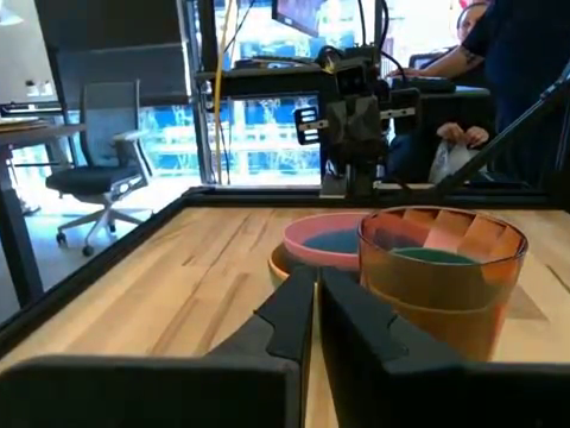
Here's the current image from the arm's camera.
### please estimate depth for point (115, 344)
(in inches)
15.1

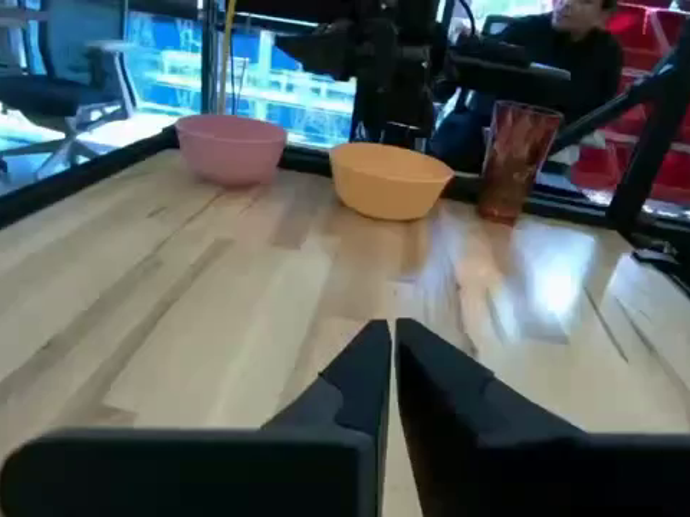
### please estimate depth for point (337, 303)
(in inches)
16.3

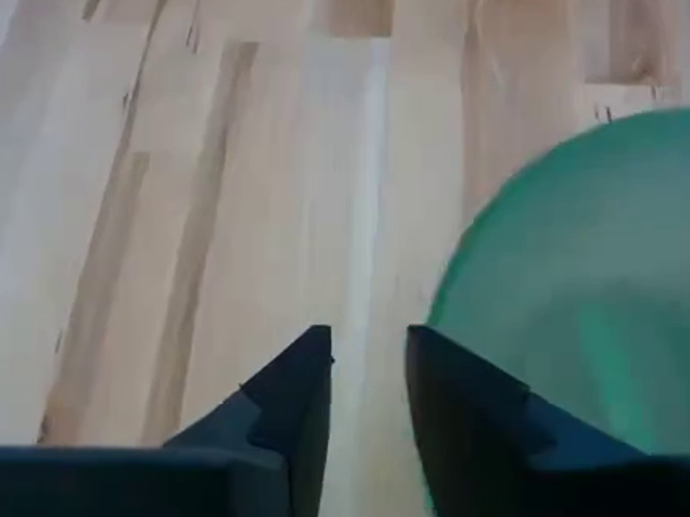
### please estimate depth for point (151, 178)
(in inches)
9.8

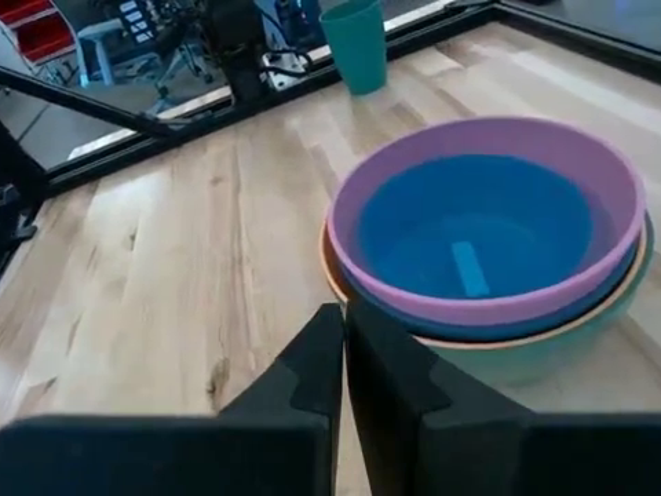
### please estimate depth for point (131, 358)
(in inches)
13.9

